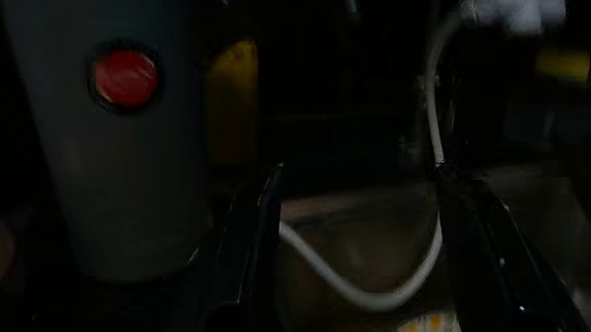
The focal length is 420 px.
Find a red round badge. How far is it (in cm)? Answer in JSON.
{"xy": [126, 78], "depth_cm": 26.3}
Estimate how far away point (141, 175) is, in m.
0.291
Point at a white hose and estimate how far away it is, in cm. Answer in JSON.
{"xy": [375, 302], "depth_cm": 48.1}
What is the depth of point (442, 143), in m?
0.532
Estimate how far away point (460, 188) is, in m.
0.092
